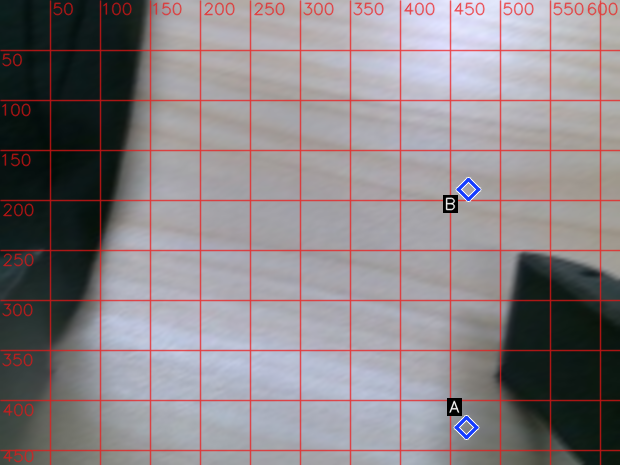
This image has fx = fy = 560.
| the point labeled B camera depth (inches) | 5.0 |
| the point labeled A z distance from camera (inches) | 4.1 |
